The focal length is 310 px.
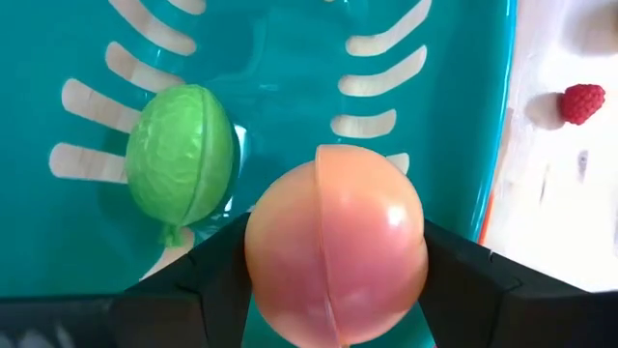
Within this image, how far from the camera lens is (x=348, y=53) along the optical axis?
0.652ft

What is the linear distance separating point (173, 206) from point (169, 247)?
0.05m

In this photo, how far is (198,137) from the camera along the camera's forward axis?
0.454ft

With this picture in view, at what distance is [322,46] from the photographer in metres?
0.20

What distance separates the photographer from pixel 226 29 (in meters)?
0.19

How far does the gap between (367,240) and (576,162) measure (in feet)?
0.78

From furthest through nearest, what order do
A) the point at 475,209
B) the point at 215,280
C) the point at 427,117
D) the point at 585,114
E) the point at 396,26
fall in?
the point at 585,114
the point at 396,26
the point at 427,117
the point at 475,209
the point at 215,280

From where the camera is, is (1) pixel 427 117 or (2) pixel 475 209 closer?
(2) pixel 475 209

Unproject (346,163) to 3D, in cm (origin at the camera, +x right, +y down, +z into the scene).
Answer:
(1.0, -0.3, 8.2)

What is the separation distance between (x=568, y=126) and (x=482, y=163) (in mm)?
182

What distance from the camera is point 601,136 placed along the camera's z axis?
0.23m

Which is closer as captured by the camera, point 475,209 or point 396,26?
point 475,209

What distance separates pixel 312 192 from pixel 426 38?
4.19 inches

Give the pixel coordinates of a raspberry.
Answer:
(581, 103)

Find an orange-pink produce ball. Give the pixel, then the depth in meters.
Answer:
(335, 255), 0.073 meters

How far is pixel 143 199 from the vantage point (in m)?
0.14

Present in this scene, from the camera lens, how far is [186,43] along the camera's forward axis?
7.31 inches

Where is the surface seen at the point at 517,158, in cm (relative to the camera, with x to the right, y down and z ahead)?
(14.6, -1.1, 21.8)

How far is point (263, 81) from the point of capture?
0.19 m
